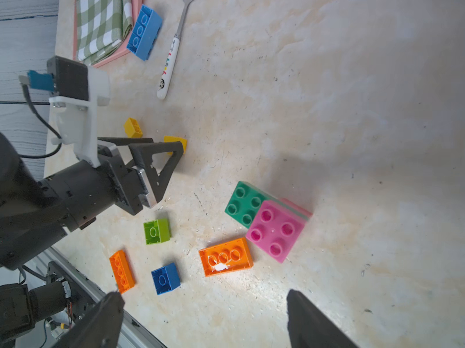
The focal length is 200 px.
**Question:** Find the distance between the pink top brick seen at (275, 228) and the camera. (in cm) Tell me briefly.
**Answer:** It's 15.8 centimeters away.

**Question:** Can you see if the blue square plastic brick seen at (165, 276) is left of the fingertips?
**Answer:** Yes.

**Question:** What's the distance to the blue square plastic brick seen at (165, 276) from the camera position, in cm? Tell me briefly.
**Answer:** It's 27.9 centimeters away.

**Question:** what's the side-to-side gap from the fingers to the pink top brick seen at (275, 228)
(in cm) Tell me briefly.
**Answer:** From here, 5.6 centimeters right.

